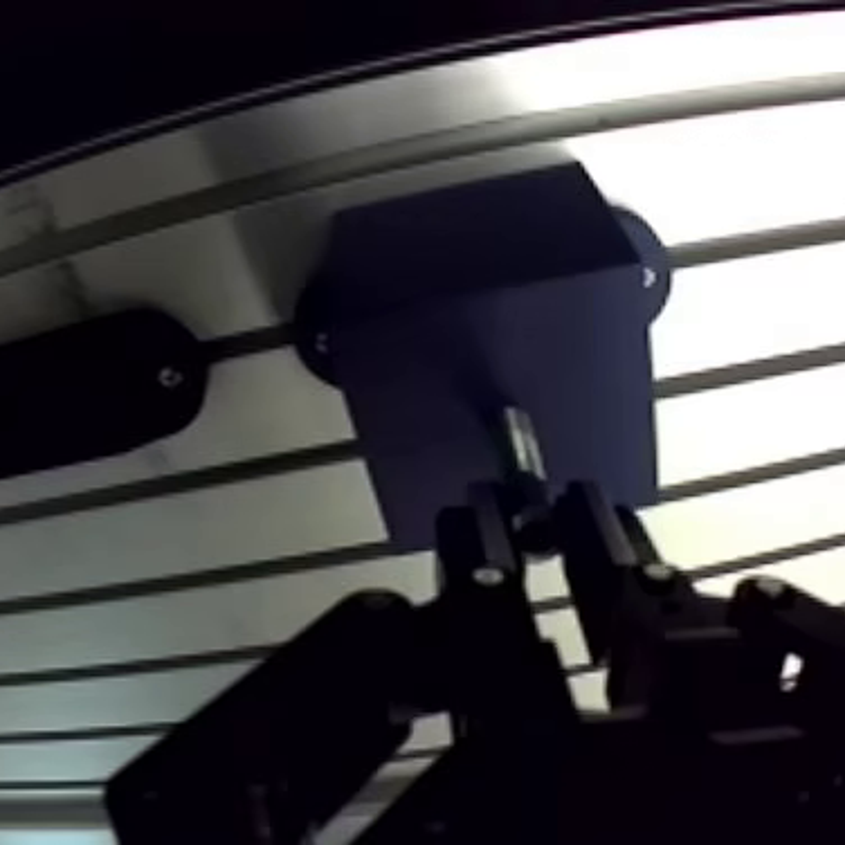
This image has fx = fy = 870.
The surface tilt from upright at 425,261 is 2 degrees.
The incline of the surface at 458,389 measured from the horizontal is 1 degree.
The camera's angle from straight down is 36 degrees.
